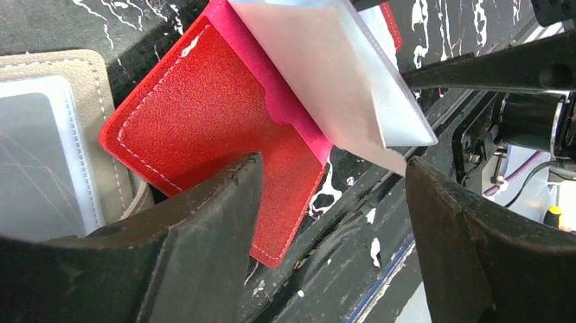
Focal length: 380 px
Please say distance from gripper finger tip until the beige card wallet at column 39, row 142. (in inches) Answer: 3.8 in
